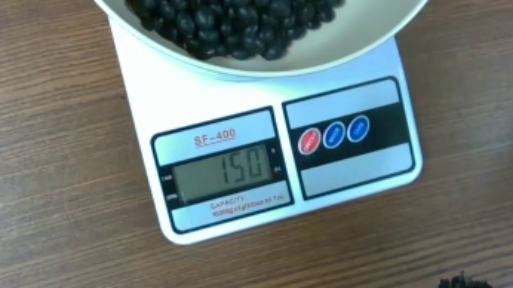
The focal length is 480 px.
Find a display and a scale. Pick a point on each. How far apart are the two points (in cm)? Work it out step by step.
Display: pixel (212, 175), depth ≈ 26.0 cm
Scale: pixel (266, 147), depth ≈ 26.2 cm
Offset in the image plane ≈ 3.3 cm
Depth offset = 26.2 − 26.0 = 0.2 cm
Total distance = √(offset in the image plane² + depth offset²) = √(3.3² + 0.2²) = 3.3 cm
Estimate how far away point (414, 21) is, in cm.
29.8
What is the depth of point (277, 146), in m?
0.263
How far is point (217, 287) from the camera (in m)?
0.274
